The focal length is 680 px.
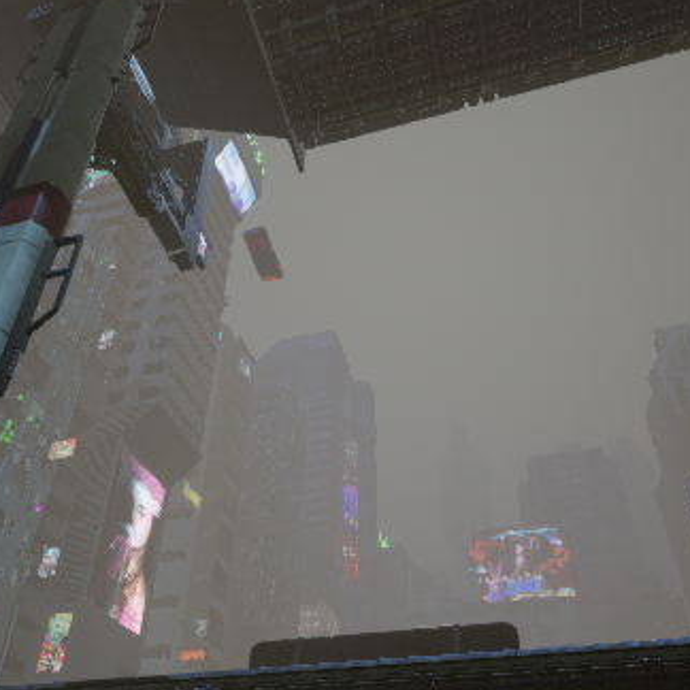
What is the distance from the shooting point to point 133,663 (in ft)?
169

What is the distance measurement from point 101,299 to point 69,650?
3105cm

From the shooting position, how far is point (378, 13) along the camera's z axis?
19998mm

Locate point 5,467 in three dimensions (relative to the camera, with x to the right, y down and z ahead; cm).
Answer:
(-2321, 857, 4493)

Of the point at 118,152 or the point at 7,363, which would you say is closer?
the point at 7,363

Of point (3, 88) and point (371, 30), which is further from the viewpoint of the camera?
point (3, 88)

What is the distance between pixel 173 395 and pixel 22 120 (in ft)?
160

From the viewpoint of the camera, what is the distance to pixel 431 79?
21187 mm

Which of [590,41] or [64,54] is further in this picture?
[590,41]

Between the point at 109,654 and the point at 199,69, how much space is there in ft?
142

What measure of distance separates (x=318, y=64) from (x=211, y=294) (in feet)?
191

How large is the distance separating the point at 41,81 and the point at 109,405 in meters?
47.7

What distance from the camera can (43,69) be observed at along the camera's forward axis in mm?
16782

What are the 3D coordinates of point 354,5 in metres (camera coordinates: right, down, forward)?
(0.19, -9.00, 20.38)

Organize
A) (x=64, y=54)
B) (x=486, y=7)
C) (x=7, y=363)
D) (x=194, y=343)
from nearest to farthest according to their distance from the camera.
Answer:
(x=7, y=363) < (x=64, y=54) < (x=486, y=7) < (x=194, y=343)

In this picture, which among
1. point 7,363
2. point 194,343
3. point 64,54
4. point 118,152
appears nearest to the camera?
point 7,363

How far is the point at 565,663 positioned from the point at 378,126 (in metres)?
18.1

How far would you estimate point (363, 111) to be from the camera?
71.5 feet

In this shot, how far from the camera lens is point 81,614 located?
4674 cm

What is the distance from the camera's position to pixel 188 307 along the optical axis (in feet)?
230

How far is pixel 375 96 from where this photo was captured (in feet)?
70.3

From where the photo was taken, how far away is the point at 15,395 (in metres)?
48.2

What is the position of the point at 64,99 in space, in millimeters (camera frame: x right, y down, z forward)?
(-6036, -5082, 15435)
